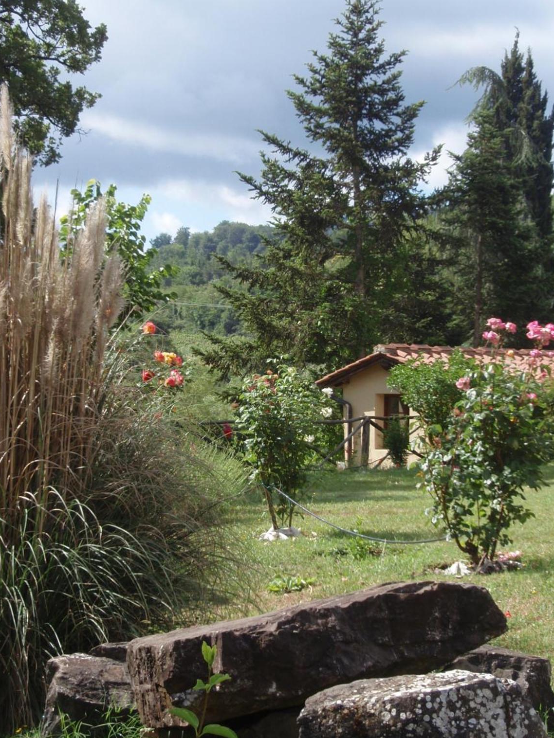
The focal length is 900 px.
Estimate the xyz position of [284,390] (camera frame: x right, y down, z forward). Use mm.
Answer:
(84, 253, 10682)

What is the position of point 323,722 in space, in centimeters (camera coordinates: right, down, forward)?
(14, 109, 279)

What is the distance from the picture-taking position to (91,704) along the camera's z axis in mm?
3692

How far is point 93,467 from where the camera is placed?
14.8 ft

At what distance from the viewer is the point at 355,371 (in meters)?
24.8

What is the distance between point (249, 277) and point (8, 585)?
24763 mm

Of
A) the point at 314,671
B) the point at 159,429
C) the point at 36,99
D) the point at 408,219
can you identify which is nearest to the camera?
the point at 314,671

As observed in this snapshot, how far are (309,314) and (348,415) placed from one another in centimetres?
381

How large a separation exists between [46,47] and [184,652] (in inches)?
794

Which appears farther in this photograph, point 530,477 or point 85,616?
point 530,477

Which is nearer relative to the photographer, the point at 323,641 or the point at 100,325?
the point at 323,641

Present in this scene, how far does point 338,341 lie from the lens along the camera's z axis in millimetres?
27172

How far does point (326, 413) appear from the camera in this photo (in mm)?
12283

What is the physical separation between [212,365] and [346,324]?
165 inches

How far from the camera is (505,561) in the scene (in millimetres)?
7570

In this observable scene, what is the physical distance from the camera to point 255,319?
2749 centimetres

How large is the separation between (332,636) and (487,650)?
3.22 feet

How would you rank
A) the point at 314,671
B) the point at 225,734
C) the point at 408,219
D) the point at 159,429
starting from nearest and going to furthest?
the point at 225,734, the point at 314,671, the point at 159,429, the point at 408,219

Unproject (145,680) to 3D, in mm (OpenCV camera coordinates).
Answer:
(-493, 1172, 3405)

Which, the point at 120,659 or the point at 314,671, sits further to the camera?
the point at 120,659

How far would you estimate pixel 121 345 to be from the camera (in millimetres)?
5391

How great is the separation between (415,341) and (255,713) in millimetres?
27394

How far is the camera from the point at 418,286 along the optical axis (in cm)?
3053
